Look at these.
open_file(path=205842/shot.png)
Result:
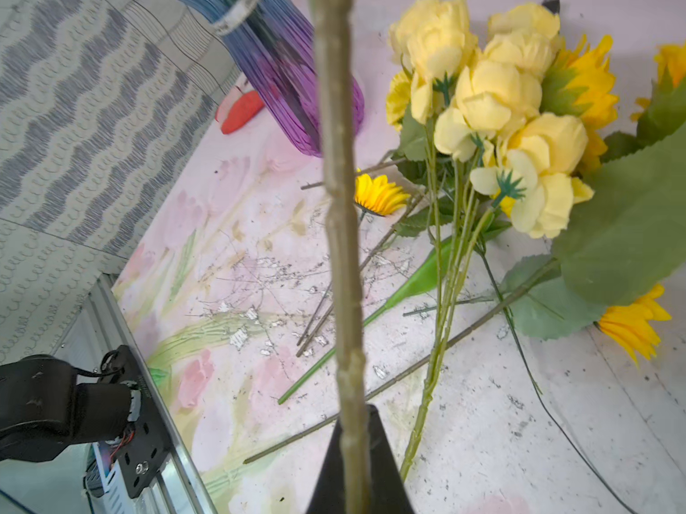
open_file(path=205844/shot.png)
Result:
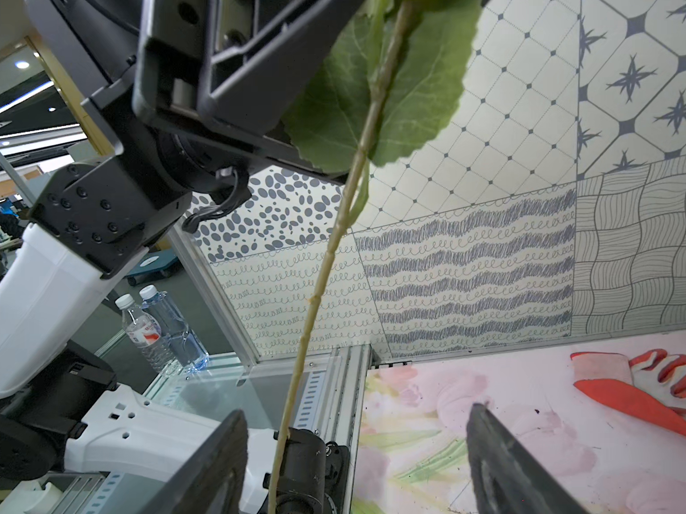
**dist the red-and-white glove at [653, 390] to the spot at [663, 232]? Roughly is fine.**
The straight-line distance between the red-and-white glove at [653, 390] and the spot at [663, 232] is 22 centimetres.

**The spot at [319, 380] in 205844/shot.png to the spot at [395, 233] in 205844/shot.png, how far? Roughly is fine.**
The distance of the spot at [319, 380] in 205844/shot.png from the spot at [395, 233] in 205844/shot.png is about 33 centimetres.

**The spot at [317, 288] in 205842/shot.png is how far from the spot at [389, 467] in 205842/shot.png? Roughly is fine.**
Measured in 3D, the distance from the spot at [389, 467] in 205842/shot.png to the spot at [317, 288] in 205842/shot.png is 26 centimetres.

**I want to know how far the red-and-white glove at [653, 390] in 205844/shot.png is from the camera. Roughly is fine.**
The distance from the camera to the red-and-white glove at [653, 390] in 205844/shot.png is 39 centimetres.

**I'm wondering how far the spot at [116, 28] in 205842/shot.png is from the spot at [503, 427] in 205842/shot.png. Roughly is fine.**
Measured in 3D, the distance from the spot at [503, 427] in 205842/shot.png to the spot at [116, 28] in 205842/shot.png is 71 centimetres.

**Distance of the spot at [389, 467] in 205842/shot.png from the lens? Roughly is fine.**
The spot at [389, 467] in 205842/shot.png appears at a camera distance of 7 centimetres.

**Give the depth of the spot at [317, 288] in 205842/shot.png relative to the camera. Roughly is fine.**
Along the camera's viewing axis, the spot at [317, 288] in 205842/shot.png is 33 centimetres out.

